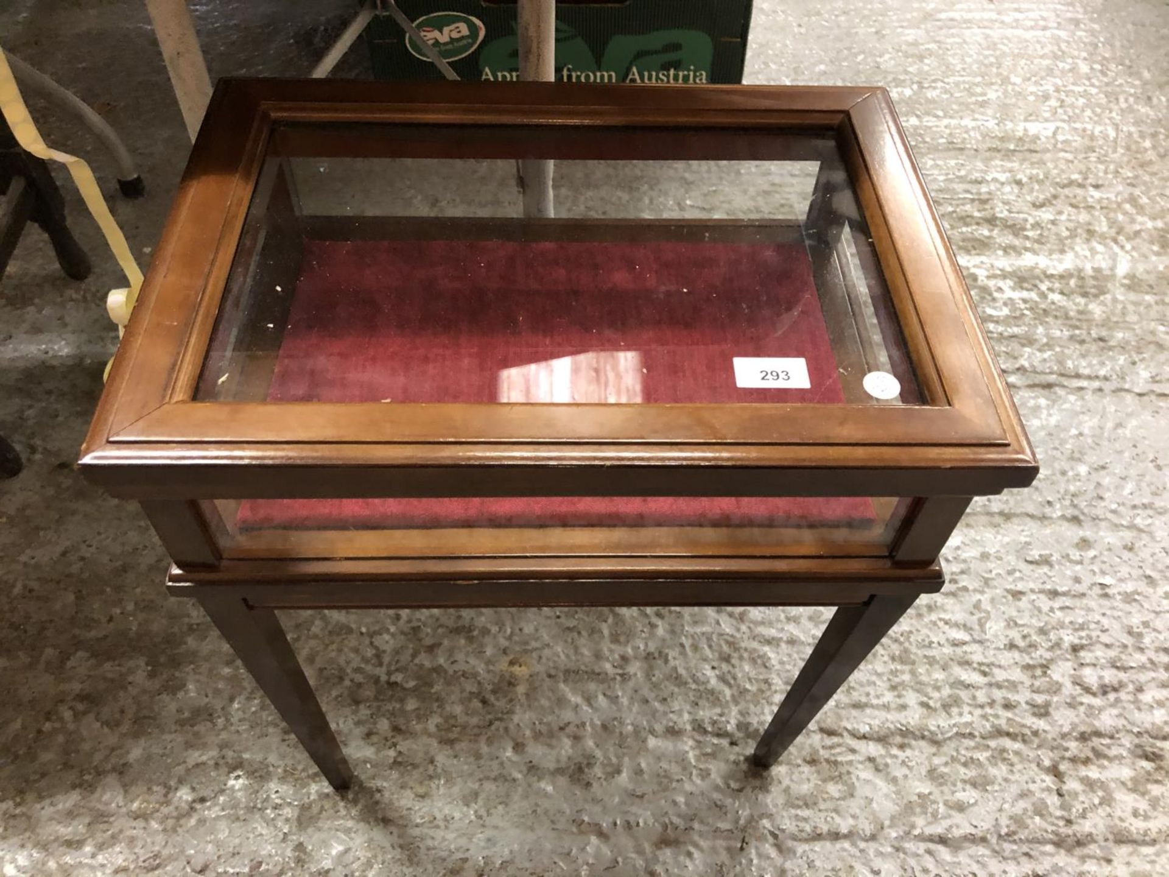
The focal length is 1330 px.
In three-dimensional space, how far apart are the glass top lid at [552, 271] and the mahogany display cabinet at [551, 367], in cm? Round it. 14
The glass top lid at [552, 271] length, in cm? Round it. 50
How long is the mahogany display cabinet at [551, 367], as best you can tell, in cm? Round it. 62
